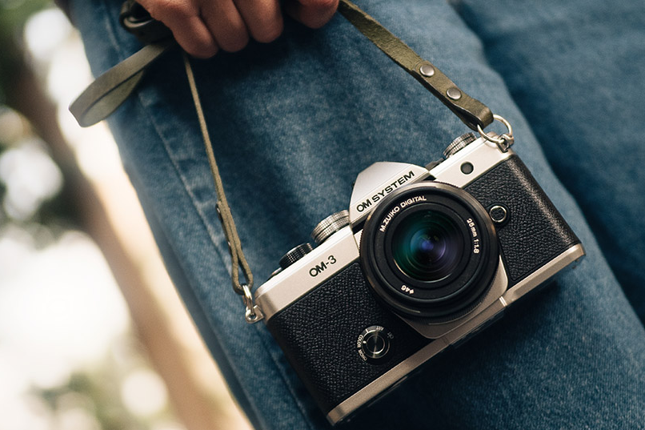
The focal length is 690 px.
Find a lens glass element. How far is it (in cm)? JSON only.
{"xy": [427, 246], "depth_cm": 30.5}
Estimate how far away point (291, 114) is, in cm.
31.3
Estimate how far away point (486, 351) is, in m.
0.289
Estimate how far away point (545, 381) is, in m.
0.279
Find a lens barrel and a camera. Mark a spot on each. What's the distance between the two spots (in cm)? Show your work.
Lens barrel: pixel (429, 251), depth ≈ 30.4 cm
Camera: pixel (413, 269), depth ≈ 29.9 cm
Offset across the image ≈ 1.1 cm
Depth offset = 30.4 - 29.9 = 0.5 cm
Total distance = sqrt(offset across the image^2 + depth offset^2) = sqrt(1.1^2 + 0.5^2) = 1.2 cm
